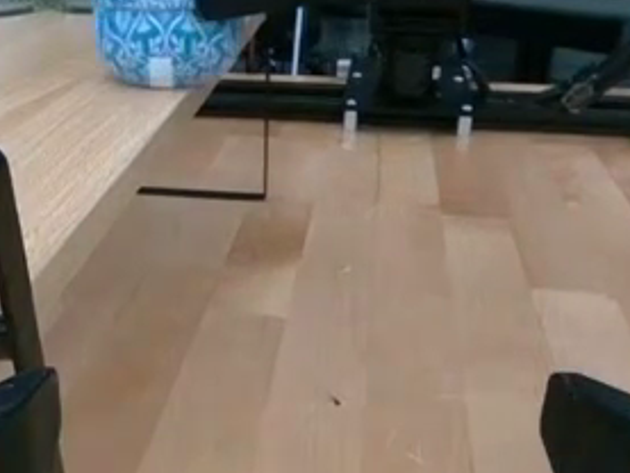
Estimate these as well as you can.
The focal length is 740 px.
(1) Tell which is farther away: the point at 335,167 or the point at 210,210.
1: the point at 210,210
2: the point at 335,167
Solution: 2
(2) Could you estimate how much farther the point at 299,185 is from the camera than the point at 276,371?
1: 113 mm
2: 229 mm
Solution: 2
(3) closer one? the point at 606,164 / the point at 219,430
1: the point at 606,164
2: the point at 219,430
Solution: 2
